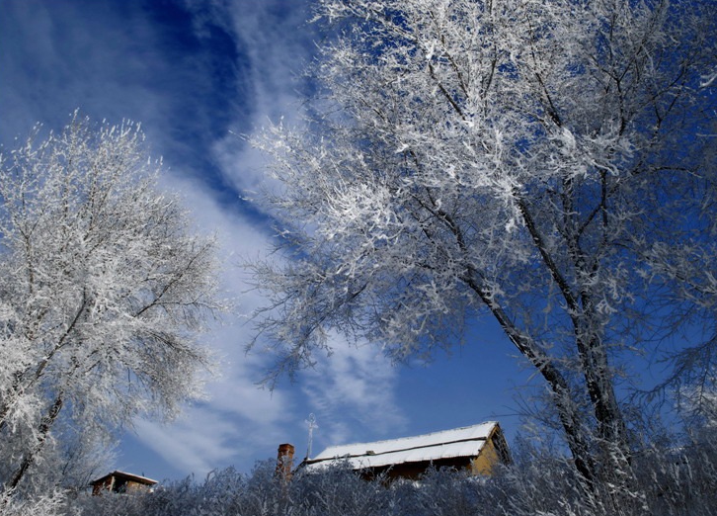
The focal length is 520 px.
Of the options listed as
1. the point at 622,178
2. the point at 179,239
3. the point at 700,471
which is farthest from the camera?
the point at 179,239

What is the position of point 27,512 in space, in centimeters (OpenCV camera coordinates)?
(-529, 406, 825)

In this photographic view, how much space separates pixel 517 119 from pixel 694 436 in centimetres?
496

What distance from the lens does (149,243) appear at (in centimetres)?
1053

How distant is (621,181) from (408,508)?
208 inches

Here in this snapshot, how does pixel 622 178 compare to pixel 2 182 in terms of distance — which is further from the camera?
pixel 2 182

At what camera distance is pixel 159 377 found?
11914 mm

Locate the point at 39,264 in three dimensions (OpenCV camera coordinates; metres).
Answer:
(-5.87, 0.12, 9.49)

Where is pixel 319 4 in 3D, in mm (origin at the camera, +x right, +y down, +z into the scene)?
(-604, -3928, 7998)

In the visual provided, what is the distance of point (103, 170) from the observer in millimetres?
10898

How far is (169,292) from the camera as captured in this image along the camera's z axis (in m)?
12.7

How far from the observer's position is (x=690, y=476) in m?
4.66

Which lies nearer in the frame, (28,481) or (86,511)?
(86,511)

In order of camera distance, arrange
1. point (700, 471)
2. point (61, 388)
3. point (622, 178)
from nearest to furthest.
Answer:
point (700, 471) < point (622, 178) < point (61, 388)

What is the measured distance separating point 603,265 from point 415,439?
10.6m

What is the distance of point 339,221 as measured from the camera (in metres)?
6.79

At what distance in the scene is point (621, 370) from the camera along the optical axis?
19.2 feet

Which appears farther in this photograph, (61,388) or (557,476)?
(61,388)

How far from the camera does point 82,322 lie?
29.4ft

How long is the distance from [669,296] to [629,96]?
276 cm

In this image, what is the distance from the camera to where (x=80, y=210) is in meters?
10.5

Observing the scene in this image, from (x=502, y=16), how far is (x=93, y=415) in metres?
10.6

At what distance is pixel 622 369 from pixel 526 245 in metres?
1.90
